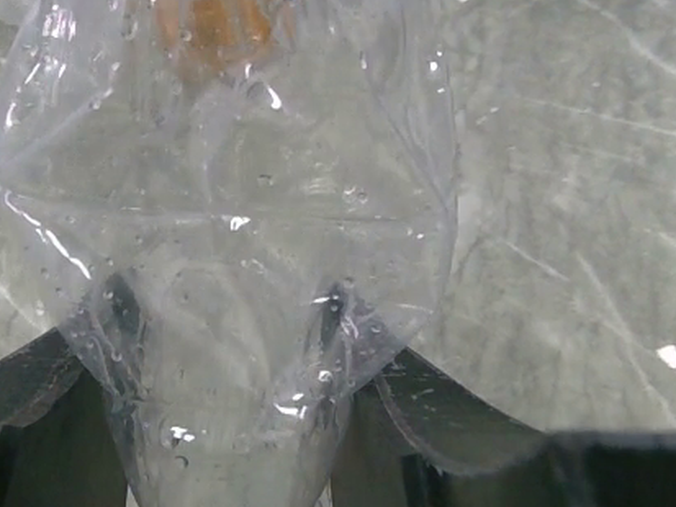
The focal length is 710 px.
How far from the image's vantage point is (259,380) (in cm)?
8.7

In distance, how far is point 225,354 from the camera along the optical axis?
86 millimetres

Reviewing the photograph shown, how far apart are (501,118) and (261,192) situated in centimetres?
29.9

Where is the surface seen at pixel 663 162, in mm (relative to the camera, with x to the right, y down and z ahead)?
(156, -44, 353)

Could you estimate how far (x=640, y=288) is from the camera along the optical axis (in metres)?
0.323

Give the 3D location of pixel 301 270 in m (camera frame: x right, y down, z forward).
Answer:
(-0.005, 0.002, 0.087)

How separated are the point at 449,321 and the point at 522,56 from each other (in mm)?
160

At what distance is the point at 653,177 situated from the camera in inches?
13.74

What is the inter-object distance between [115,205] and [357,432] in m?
0.042

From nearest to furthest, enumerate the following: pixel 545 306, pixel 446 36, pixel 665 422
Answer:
pixel 665 422
pixel 545 306
pixel 446 36

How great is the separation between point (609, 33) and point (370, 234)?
354 mm

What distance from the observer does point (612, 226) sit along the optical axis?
337mm

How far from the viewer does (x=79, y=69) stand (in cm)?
8.3

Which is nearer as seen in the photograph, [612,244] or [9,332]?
[9,332]

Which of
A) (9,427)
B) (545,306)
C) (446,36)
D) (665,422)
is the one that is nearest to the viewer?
(9,427)

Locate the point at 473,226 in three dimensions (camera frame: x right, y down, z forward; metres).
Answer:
(0.062, -0.013, 0.334)

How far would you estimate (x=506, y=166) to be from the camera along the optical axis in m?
0.350

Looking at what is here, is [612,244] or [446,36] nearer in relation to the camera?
[612,244]

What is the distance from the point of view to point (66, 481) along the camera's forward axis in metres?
0.083

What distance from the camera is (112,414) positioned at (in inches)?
4.12

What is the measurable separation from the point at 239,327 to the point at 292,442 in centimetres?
1.6

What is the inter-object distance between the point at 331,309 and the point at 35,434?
37 millimetres

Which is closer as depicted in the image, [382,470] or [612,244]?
[382,470]
